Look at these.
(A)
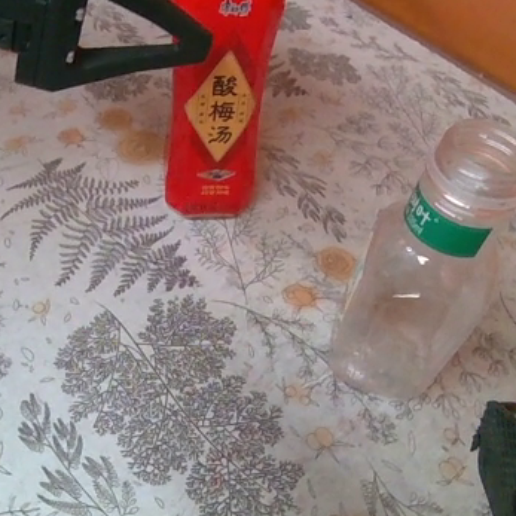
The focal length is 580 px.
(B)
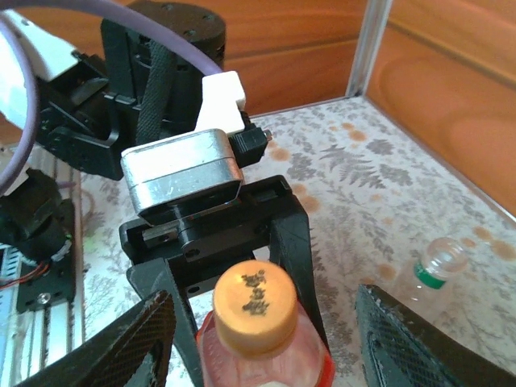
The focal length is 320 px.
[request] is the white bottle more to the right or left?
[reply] Right
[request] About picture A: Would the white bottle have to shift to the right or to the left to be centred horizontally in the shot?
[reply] Left
